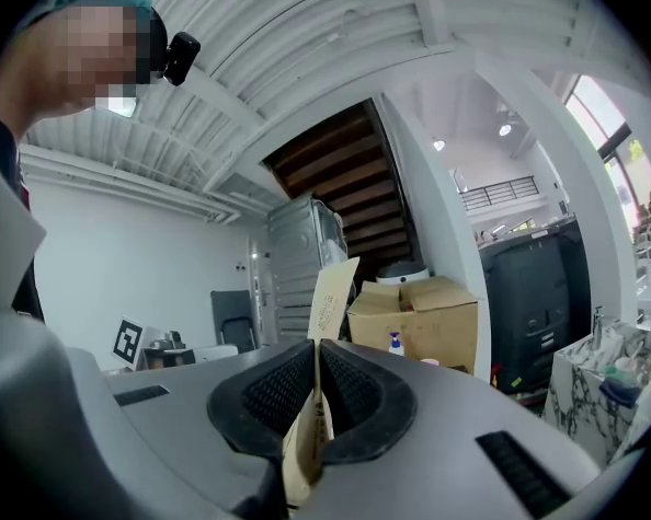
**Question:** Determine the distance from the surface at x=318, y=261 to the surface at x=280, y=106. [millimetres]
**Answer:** 1451 mm

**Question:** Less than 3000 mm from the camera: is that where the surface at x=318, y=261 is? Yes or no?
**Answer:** Yes

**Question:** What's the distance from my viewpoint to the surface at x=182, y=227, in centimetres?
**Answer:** 186.0 cm

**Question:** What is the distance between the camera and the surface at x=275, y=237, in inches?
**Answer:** 52.4 in

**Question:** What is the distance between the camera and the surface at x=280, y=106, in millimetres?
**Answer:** 1145 mm

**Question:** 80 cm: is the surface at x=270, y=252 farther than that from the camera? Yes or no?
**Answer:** Yes

